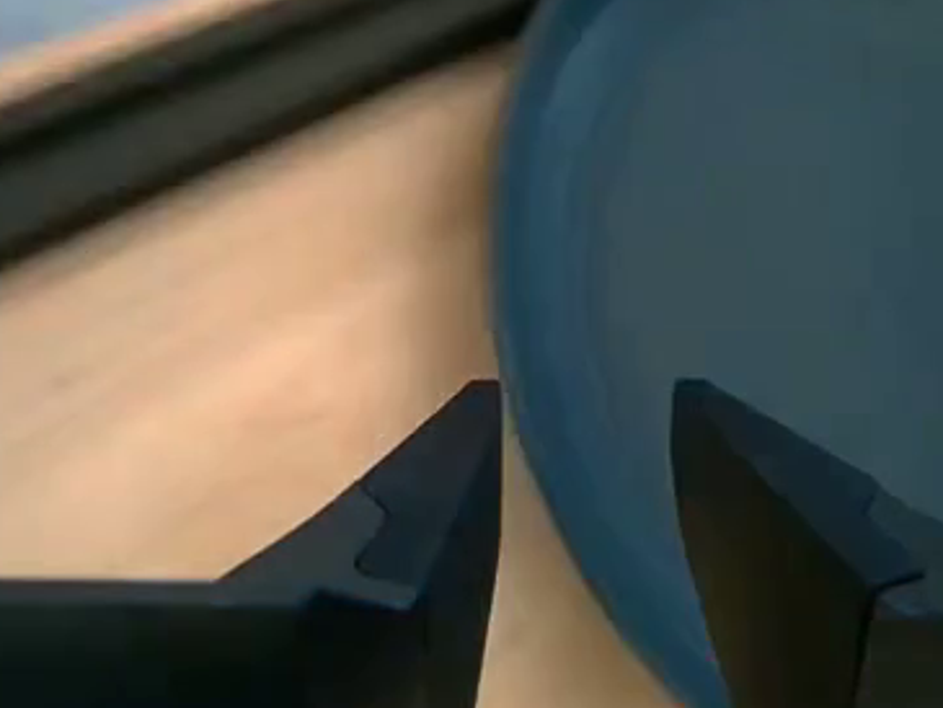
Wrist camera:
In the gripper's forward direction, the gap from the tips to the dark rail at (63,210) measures 29 millimetres.
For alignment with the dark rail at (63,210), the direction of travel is left.
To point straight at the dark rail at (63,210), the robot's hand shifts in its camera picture up.
